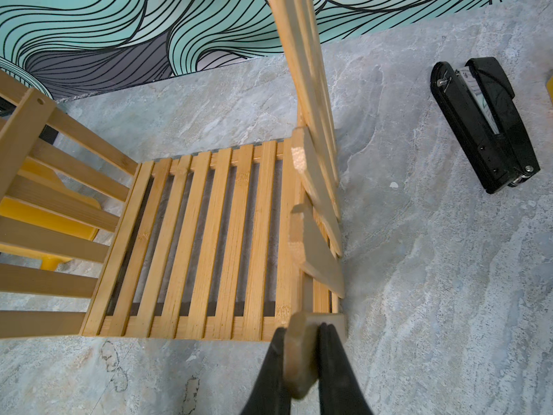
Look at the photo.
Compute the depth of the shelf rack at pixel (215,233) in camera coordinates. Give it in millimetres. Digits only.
269
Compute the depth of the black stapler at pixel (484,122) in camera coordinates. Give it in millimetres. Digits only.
211
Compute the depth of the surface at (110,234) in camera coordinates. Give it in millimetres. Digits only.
343
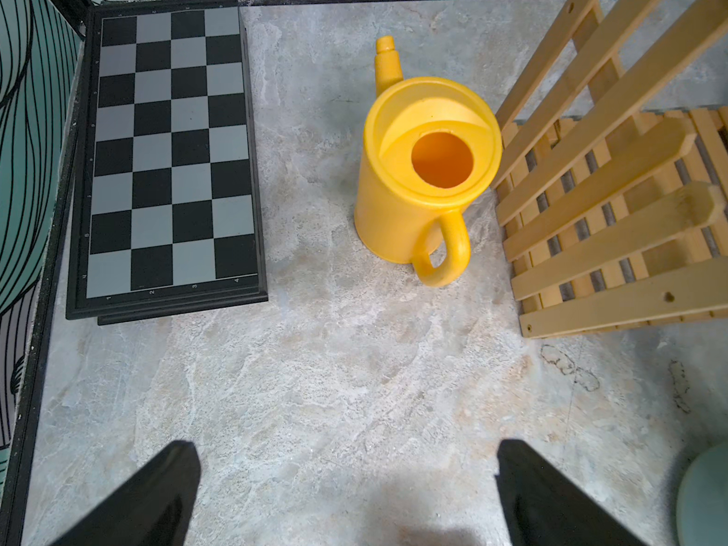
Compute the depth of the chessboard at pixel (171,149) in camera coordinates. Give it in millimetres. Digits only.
287
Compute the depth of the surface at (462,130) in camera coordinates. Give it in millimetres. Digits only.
219
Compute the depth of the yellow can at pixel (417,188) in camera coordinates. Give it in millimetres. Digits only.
206
